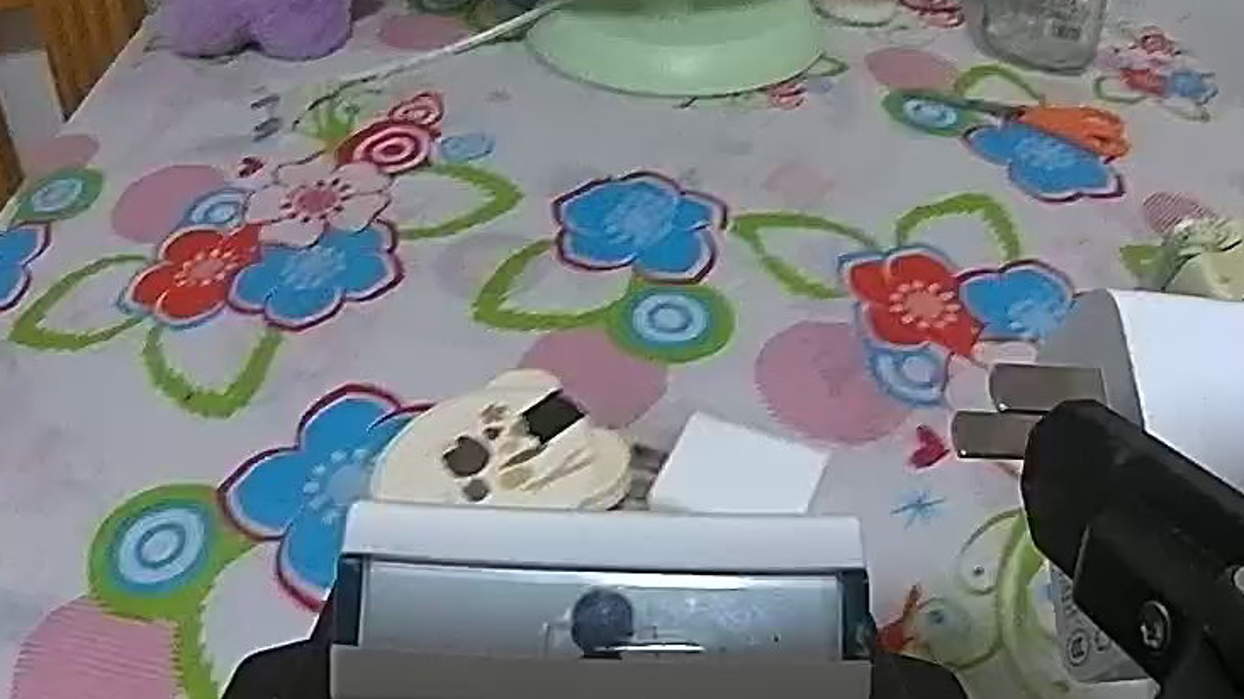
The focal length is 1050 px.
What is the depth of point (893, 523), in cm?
31.5
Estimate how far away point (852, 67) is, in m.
0.567
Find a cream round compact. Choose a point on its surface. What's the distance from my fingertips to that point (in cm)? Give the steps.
Where the fingertips would meet: at (587, 563), depth ≈ 13.1 cm
Cream round compact: at (515, 441), depth ≈ 32.3 cm
Forward = object depth − fingertip depth = 32.3 − 13.1 = 19.2 cm
Right of the fingertips ≈ -2.3 cm
Down from the fingertips ≈ 1.2 cm
Distance = √(forward² + right² + down²) = √(19.2² + (-2.3)² + 1.2²) = 19.4 cm
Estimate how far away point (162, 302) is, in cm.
40.7
